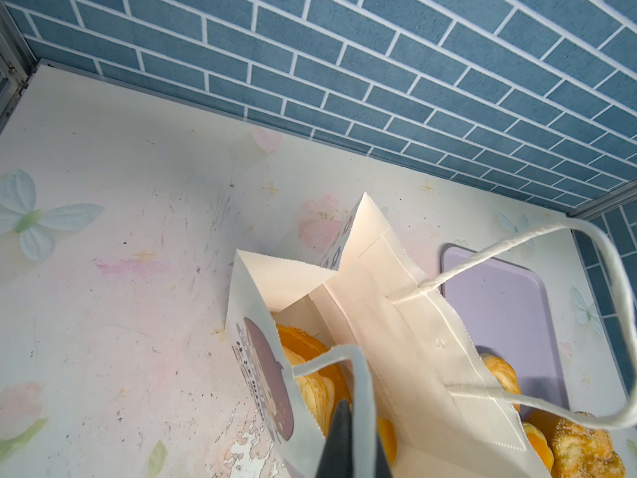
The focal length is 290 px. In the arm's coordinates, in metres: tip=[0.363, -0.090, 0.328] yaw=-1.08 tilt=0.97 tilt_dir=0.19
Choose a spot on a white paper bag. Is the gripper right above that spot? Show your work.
White paper bag: at (376, 308)
Where the gripper would land: (294, 402)
Gap right in the picture ≈ 0.076 m
Gap up in the picture ≈ 0.062 m
Picture right, in the arm's axes = (cos(yaw), sin(yaw)) = (cos(-1.08), sin(-1.08)) = (0.471, -0.882)
Picture up, in the arm's axes = (-sin(yaw), cos(yaw)) = (0.882, 0.471)
Move = gap right · picture right + gap up · picture up = 0.076 · (0.471, -0.882) + 0.062 · (0.882, 0.471) = (0.090, -0.038) m
Goal = tip + move = (0.363, -0.090) + (0.090, -0.038) = (0.453, -0.128) m
Distance to move = √(0.090² + (-0.038)²) = 0.098 m
Lined up (within 0.02 m)? 0.098 ≥ 0.02, so no
